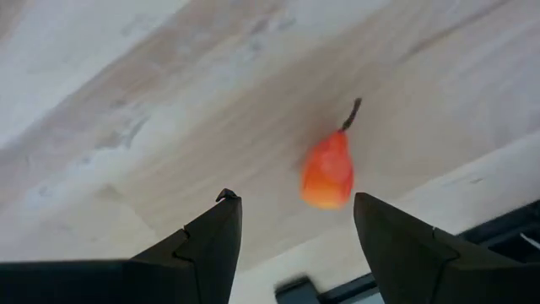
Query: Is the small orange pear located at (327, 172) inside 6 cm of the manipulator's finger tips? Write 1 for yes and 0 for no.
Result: 1
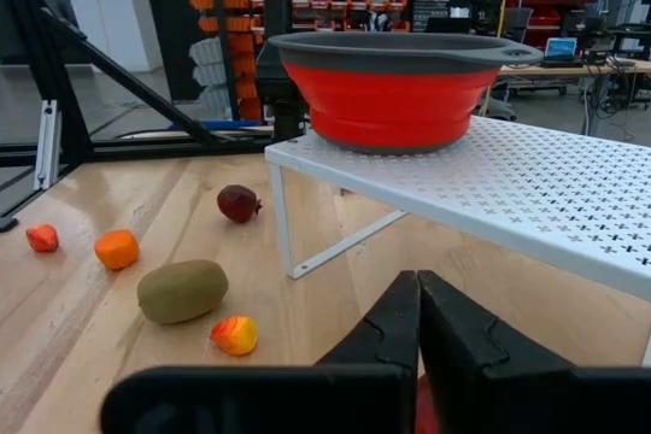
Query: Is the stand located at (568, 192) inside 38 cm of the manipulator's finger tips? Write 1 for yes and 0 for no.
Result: 1
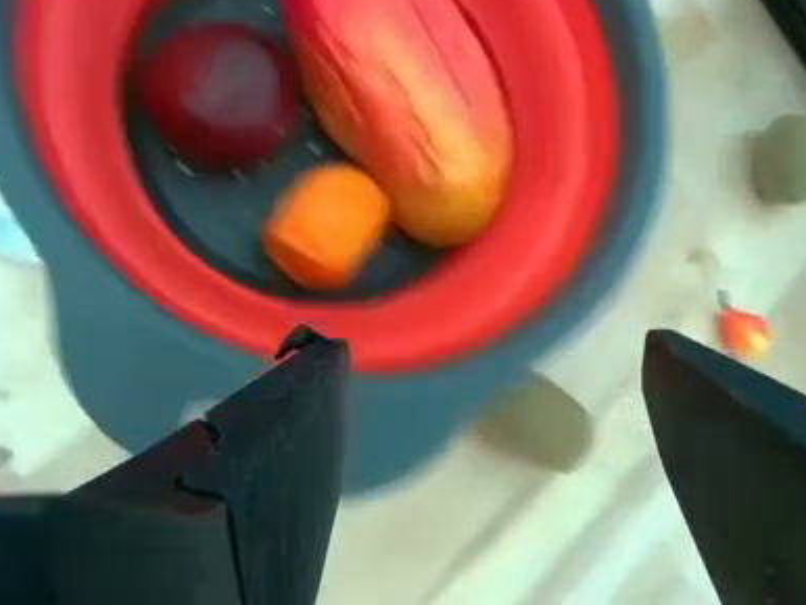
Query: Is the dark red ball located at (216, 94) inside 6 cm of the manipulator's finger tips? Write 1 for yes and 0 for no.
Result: 0
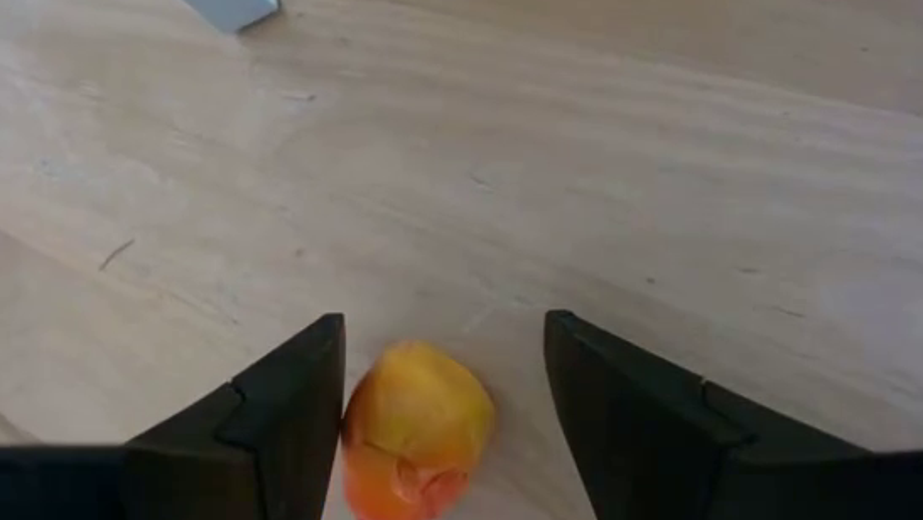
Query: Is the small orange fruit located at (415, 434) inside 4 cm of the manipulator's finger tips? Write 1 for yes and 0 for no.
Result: 1
